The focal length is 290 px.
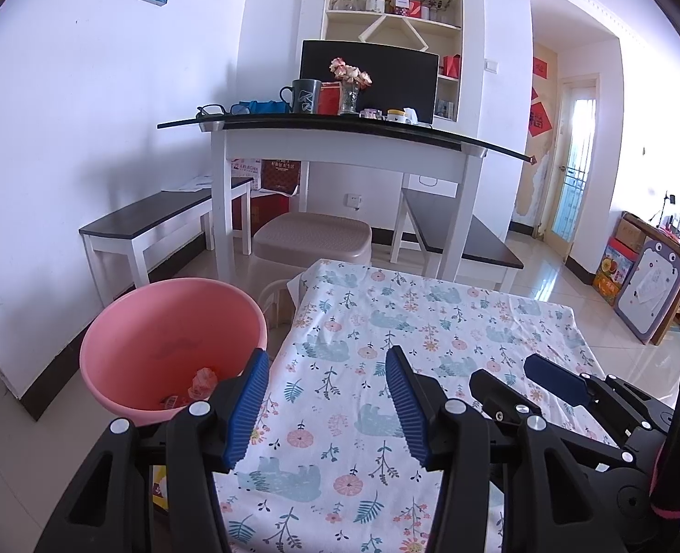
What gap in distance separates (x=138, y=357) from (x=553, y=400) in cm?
57.0

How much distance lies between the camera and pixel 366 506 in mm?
168

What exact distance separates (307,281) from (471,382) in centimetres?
40.4

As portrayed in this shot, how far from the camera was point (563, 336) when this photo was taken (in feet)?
1.273

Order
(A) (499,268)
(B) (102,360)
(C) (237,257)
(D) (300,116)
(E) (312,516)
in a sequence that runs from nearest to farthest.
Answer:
(E) (312,516), (B) (102,360), (D) (300,116), (A) (499,268), (C) (237,257)

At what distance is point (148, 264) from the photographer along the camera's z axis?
1.136m

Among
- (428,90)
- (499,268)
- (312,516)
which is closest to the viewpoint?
(312,516)

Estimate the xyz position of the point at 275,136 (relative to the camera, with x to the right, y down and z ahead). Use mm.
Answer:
(-144, -320, 587)

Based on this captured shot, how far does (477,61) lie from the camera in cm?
126.0

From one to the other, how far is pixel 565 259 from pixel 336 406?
2960mm

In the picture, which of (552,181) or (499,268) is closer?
(499,268)

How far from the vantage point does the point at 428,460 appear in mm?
65

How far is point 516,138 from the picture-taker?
146.9cm

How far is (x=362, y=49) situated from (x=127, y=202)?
1.353m

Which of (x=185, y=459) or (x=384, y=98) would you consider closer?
(x=185, y=459)

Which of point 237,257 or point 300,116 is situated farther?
point 237,257

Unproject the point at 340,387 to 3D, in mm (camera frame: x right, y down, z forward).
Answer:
(2, 116, 283)

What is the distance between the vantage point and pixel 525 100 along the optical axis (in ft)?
4.344

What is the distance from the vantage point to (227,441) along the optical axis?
6.7 cm

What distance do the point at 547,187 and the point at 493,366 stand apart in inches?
126.88

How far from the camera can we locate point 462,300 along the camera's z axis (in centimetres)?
45.4

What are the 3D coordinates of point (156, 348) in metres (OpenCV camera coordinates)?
(-0.275, 0.107, 0.353)

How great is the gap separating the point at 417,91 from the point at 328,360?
146.5 cm
